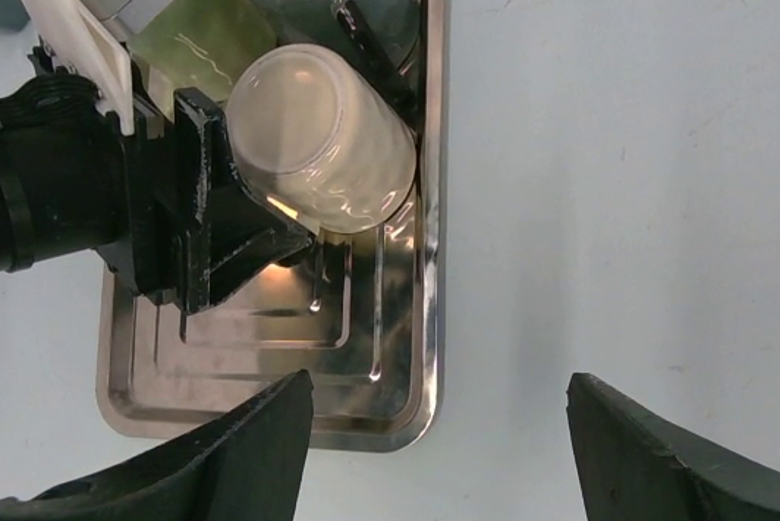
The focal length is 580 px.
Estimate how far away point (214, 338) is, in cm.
40.1
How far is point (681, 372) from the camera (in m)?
0.32
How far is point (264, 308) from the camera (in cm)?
39.2
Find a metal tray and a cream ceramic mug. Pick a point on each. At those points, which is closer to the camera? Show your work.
Metal tray: at (351, 316), depth ≈ 37.3 cm
Cream ceramic mug: at (317, 140), depth ≈ 29.3 cm
Compare the depths: 29.3 < 37.3
Answer: cream ceramic mug
